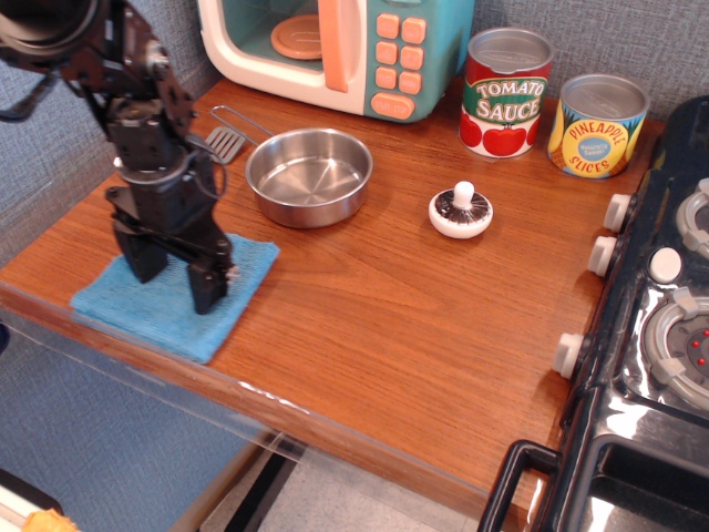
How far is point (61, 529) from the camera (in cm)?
25.5
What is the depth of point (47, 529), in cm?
25.5
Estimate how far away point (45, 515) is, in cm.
25.8
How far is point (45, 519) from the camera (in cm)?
25.7
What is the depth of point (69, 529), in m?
0.254
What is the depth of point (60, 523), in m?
0.256
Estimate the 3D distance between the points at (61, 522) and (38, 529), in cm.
0.9
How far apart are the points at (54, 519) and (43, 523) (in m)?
0.004
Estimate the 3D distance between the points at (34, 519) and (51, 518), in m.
0.006
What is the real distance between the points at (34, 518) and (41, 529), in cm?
0.6
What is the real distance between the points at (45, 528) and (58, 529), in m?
0.005
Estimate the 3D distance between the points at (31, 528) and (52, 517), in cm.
0.8
